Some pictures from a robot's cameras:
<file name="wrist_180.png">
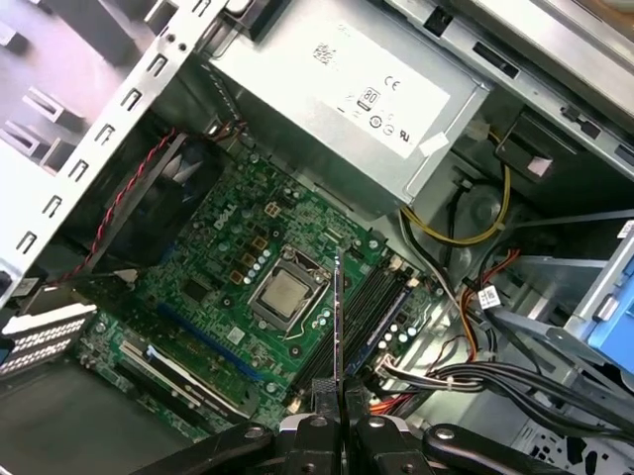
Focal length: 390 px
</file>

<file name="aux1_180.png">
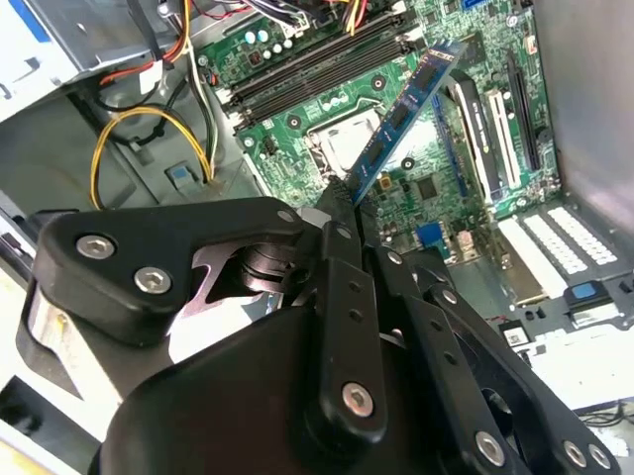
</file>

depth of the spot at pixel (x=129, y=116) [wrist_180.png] That's 196 mm.
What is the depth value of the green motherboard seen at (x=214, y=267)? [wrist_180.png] Looks like 350 mm.
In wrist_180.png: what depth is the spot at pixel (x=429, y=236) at That's 357 mm.
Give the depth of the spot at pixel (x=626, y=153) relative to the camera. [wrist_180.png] 202 mm or so.
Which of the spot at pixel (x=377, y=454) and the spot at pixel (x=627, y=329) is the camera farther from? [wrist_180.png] The spot at pixel (x=627, y=329) is the farther one.
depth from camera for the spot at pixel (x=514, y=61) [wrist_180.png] Around 202 mm.
